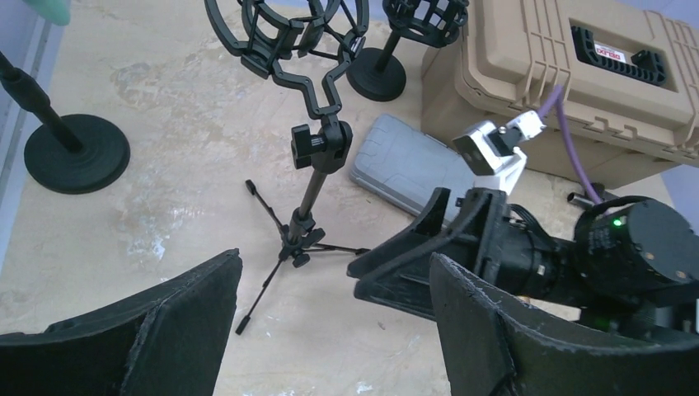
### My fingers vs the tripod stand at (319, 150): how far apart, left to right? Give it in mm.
12 millimeters to the left, roughly.

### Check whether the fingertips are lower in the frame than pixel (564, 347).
No.

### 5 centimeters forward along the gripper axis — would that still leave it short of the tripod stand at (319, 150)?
Yes.

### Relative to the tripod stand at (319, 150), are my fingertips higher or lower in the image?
In the image, the fingertips appear lower than the tripod stand at (319, 150).

